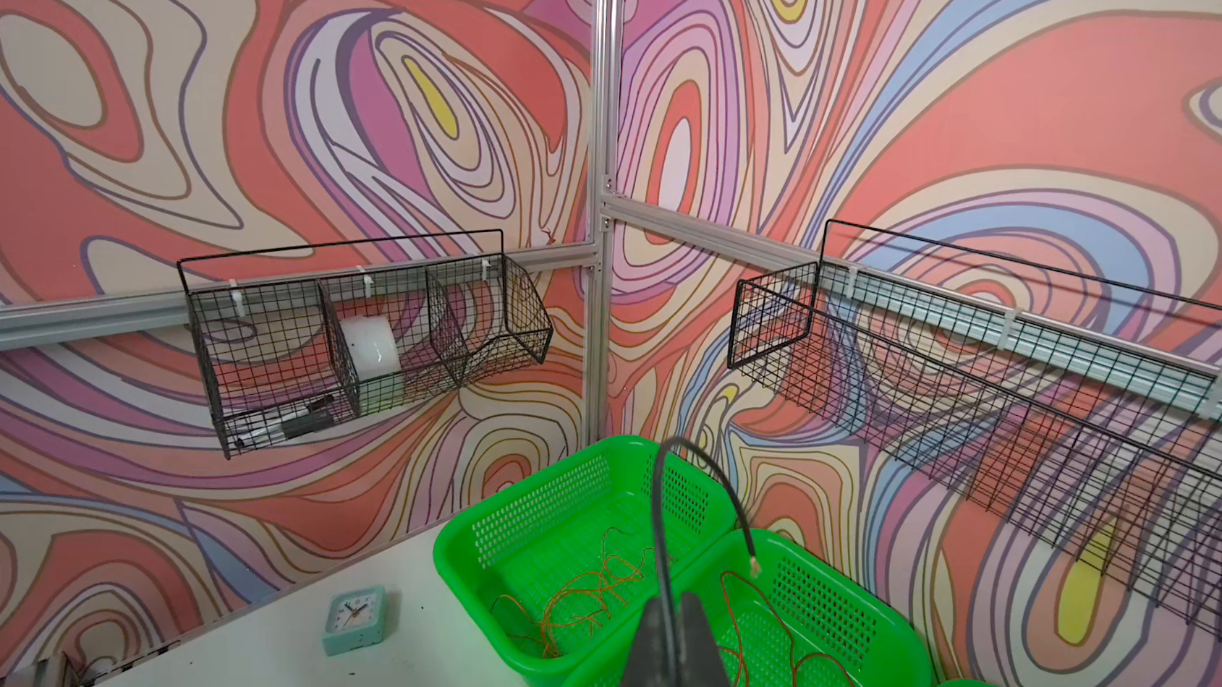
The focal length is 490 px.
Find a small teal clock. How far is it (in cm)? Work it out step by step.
Position in the image: (357, 608)
Edge pixels: (348, 592), (360, 646)
Apparent span = √((360 - 348)² + (646 - 592)²) = 55 px
Physical span ≈ 6.4 cm
Depth = focal length · physical span / apparent span = 490 · 6.4 / 55 = 57.0 cm
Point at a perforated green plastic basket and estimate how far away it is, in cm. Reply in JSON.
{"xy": [521, 542], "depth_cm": 72.3}
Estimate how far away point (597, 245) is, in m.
0.859
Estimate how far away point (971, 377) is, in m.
0.471
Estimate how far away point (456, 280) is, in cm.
70.2
